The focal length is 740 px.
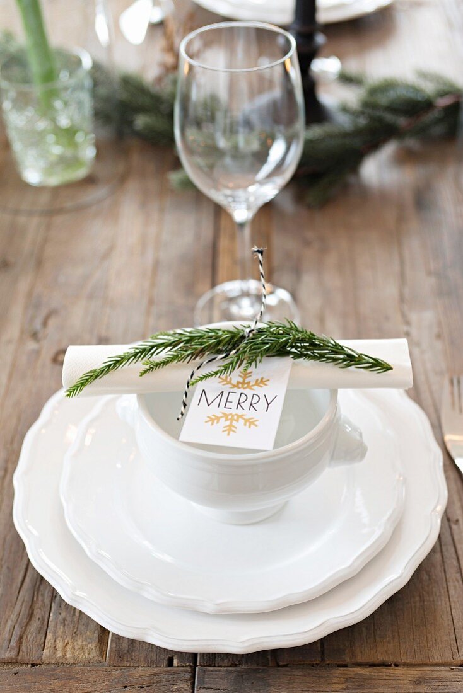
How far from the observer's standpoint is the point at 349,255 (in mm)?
917

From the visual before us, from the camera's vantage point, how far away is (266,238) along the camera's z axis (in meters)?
0.95

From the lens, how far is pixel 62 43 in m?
1.02

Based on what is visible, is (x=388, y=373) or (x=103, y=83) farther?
(x=103, y=83)

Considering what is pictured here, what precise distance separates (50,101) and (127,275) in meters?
0.29

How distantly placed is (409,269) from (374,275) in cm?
4

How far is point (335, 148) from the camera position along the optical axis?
39.4 inches

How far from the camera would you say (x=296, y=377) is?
0.50 meters

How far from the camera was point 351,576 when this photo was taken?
50cm

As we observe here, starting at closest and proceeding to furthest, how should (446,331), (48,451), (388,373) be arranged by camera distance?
(388,373)
(48,451)
(446,331)

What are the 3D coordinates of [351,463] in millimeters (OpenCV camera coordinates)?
(87, 86, 541)

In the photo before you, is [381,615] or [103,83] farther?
[103,83]

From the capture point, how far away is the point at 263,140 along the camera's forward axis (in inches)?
31.5

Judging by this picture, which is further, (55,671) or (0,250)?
(0,250)

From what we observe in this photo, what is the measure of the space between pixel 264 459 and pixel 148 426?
0.08 meters

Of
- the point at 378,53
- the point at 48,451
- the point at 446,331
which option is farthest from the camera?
the point at 378,53

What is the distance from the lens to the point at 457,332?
2.64ft

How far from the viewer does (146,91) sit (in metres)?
1.09

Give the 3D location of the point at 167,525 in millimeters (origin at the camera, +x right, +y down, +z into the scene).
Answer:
(-47, 131, 545)

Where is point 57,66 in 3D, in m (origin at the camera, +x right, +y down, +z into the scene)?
(-0.24, -0.38, 1.02)

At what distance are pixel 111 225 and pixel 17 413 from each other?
0.35 metres

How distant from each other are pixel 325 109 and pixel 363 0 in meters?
0.31

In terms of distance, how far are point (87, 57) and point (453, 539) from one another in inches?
32.1
